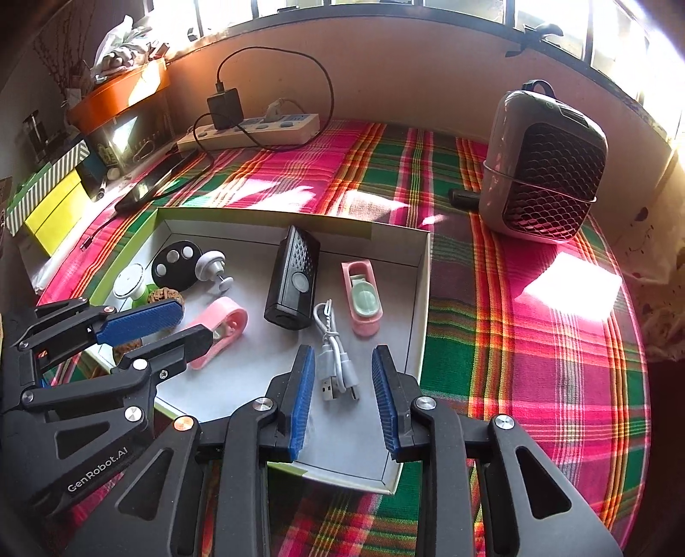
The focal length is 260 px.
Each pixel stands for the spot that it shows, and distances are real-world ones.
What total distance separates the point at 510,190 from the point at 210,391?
25.3 cm

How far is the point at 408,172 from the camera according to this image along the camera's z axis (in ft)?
0.89

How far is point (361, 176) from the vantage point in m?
0.27

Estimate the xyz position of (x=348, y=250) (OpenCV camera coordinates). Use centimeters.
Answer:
(0.5, -2.6, 18.7)

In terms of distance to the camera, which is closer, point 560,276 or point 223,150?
point 560,276

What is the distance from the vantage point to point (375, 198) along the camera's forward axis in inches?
9.25

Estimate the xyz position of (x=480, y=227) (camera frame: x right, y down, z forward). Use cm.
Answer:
(12.9, -5.5, 21.4)

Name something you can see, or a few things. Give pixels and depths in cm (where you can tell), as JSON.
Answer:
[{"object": "grey fan heater", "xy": [544, 167], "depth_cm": 13.7}, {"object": "power strip", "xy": [253, 128], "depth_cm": 33.0}, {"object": "coiled white USB cable", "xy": [336, 364]}]

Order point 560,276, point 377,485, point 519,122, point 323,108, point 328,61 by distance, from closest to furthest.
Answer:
point 377,485, point 519,122, point 560,276, point 328,61, point 323,108

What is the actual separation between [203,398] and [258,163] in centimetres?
27.6

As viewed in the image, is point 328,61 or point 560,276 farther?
point 328,61

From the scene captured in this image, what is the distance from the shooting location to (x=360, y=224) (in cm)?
16.7

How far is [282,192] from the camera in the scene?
252mm

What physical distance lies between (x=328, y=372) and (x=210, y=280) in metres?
0.12

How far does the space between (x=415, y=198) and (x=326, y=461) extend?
23.0 centimetres

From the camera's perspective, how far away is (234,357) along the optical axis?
0.497 ft

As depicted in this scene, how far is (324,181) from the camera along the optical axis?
26.2 centimetres

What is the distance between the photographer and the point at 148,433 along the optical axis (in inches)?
2.54
